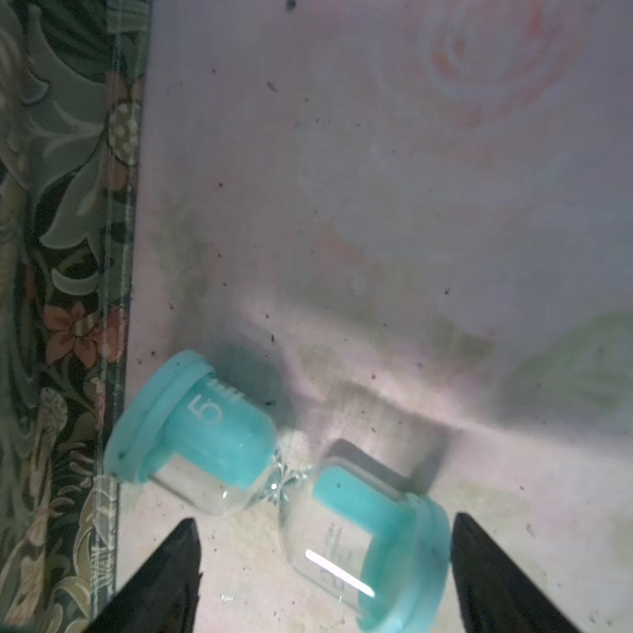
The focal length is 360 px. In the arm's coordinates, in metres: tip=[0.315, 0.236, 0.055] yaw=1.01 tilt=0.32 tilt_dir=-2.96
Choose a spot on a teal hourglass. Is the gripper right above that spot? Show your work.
Teal hourglass: pixel (242, 454)
Going straight down, the gripper lands at: (338, 444)
Error right in the image ≈ -0.028 m
Error up in the image ≈ 0.006 m, after correcting for the viewing angle (in raw pixels, the point is below the landing spot)
Image right, in the arm's axes = (cos(yaw), sin(yaw)) = (cos(1.01), sin(1.01)) = (0.532, 0.847)
Image up, in the arm's axes = (-sin(yaw), cos(yaw)) = (-0.847, 0.532)
Move = error right · image right + error up · image up = -0.028 · (0.532, 0.847) + 0.006 · (-0.847, 0.532) = (-0.020, -0.021) m
Goal = tip + move = (0.315, 0.236) + (-0.020, -0.021) = (0.295, 0.215) m
Length of the move = √((-0.020)² + (-0.021)²) = 0.029 m
Lined up (within 0.02 m)? 0.029 ≥ 0.02, so no
